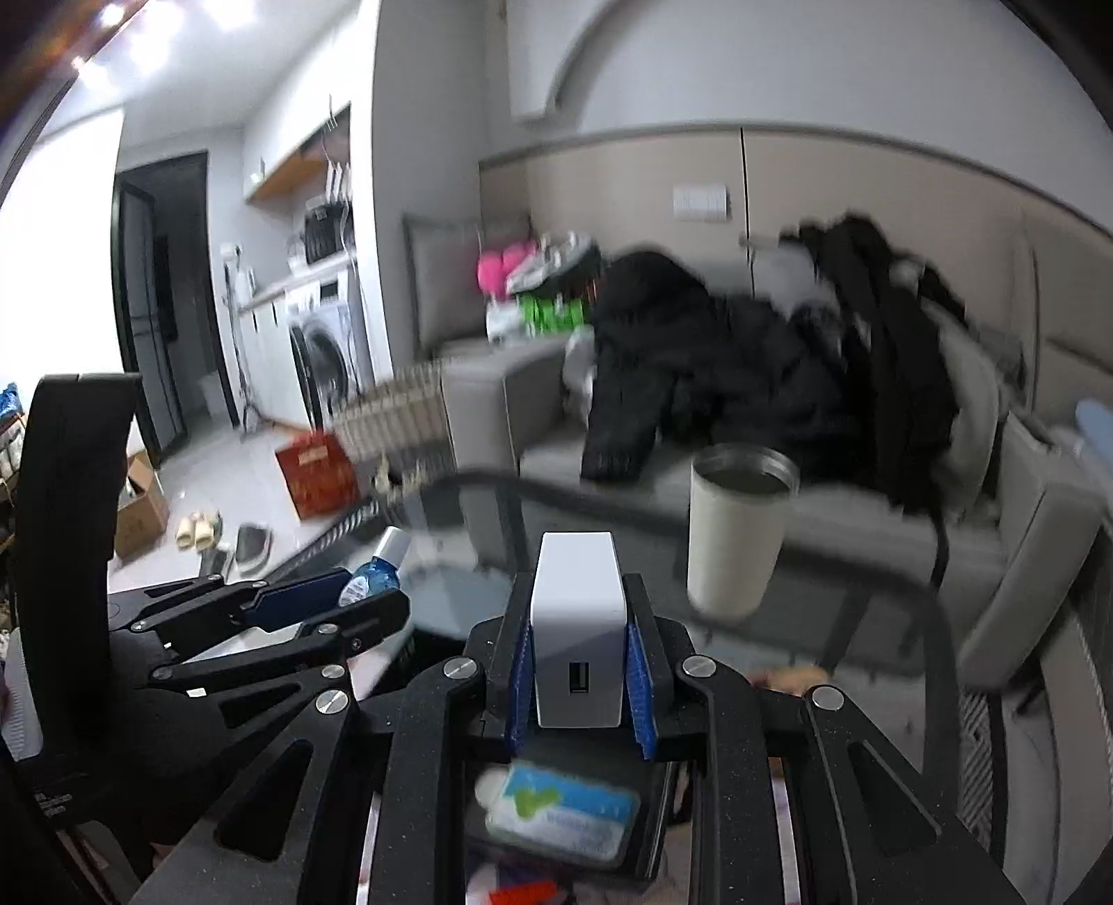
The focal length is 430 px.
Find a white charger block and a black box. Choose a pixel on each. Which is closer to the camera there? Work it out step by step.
White charger block: pixel (577, 626), depth: about 9.9 cm
Black box: pixel (557, 814), depth: about 18.3 cm
Compare the depths: 9.9 < 18.3
Closer: white charger block
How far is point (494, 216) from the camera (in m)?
1.41
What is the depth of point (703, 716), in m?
0.07
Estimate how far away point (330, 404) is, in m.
1.36
